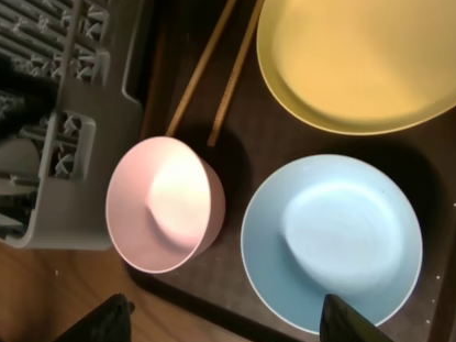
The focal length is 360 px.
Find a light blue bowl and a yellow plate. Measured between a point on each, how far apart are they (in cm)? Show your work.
Light blue bowl: pixel (332, 234), depth ≈ 27.6 cm
Yellow plate: pixel (374, 62), depth ≈ 27.3 cm
Difference across the image ≈ 13.7 cm
Depth difference = 27.6 - 27.3 = 0.3 cm
Straight-line distance = √(difference across the image² + depth difference²) = √(13.7² + 0.3²) = 13.7 cm
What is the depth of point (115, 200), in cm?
34.3
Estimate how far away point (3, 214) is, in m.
0.412
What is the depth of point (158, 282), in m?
0.363
